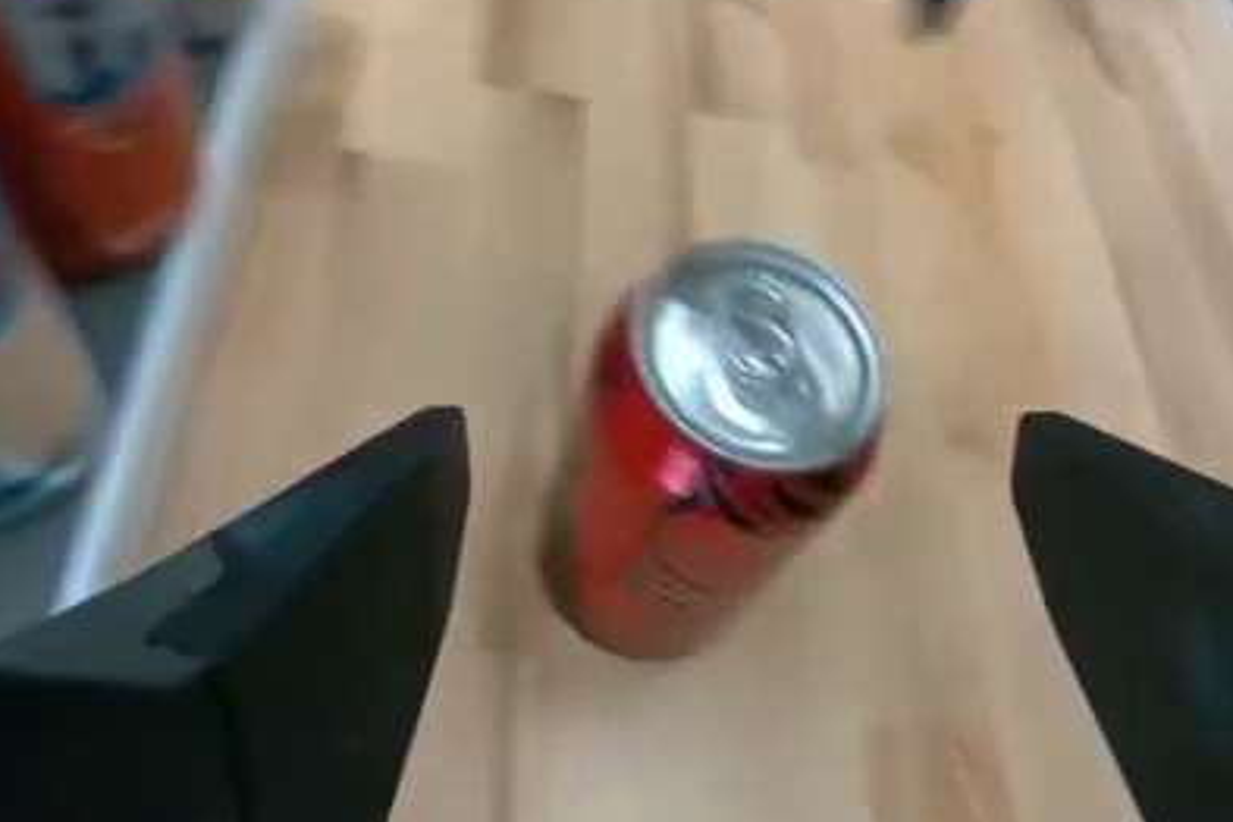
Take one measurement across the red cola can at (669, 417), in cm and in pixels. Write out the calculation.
Real size ≈ 5.9 cm
Opposite edges: (596, 347), (802, 545)
Size in the image = √((802 − 596)² + (545 − 347)²) = 286 px
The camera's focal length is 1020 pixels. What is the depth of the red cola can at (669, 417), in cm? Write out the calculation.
Distance from the camera = focal length × real size ÷ size in the image = 1020 × 5.9 ÷ 286 = 21.0 cm
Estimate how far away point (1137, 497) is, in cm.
8.4
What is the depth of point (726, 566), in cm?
21.5
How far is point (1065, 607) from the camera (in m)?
0.10
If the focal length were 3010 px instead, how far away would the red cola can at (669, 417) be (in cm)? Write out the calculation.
Distance from the camera = focal length × real size ÷ size in the image = 3010 × 5.9 ÷ 286 = 62.1 cm
